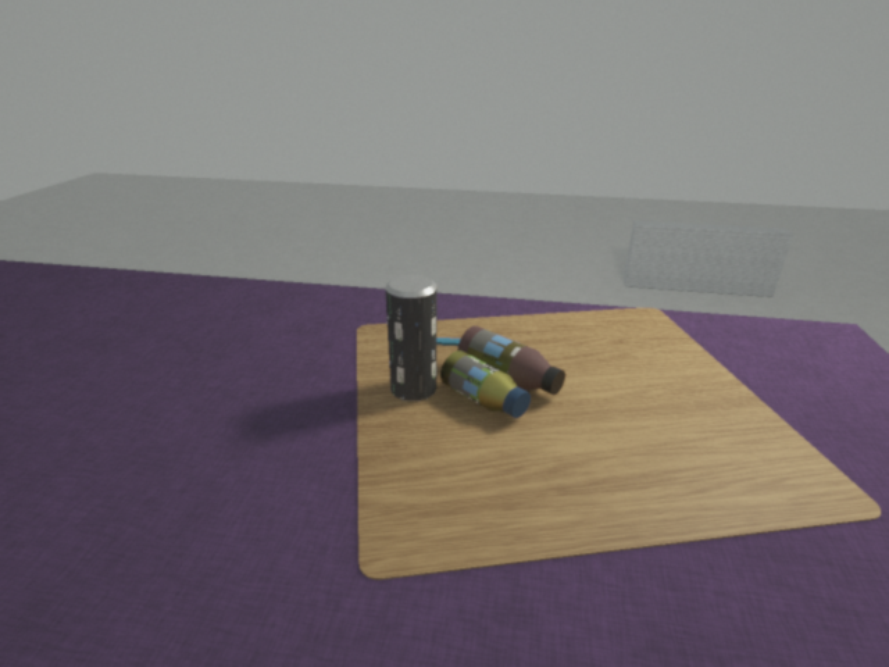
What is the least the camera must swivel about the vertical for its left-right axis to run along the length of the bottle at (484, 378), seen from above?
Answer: 46 deg
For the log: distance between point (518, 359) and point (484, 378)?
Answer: 5cm
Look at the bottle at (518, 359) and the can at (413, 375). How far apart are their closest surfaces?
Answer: 4cm
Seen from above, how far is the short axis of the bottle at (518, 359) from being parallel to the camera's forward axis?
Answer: 42 deg
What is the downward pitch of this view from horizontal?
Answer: 29 deg
